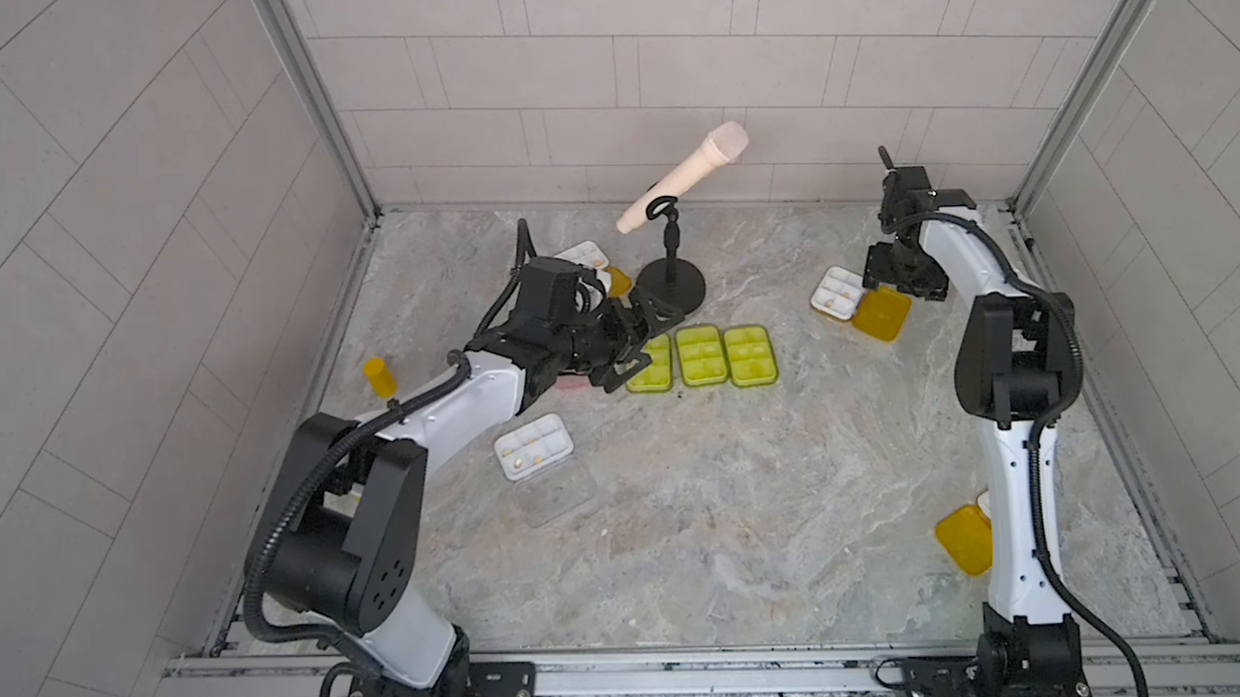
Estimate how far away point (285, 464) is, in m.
0.469
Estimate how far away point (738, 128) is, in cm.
88.0
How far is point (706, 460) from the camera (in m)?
0.924
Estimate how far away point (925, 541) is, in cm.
85.8
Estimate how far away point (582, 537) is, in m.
0.856
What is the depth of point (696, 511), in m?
0.879
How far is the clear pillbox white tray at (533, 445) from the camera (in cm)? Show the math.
Edges: (494, 461), (572, 429)
Real size ≈ 10.8 cm
Apparent size = √((572 - 494)² + (461 - 429)²) = 84 px
Focal length ≈ 690 px
Depth = focal length · real size / apparent size = 690 · 10.8 / 84 = 88.7 cm
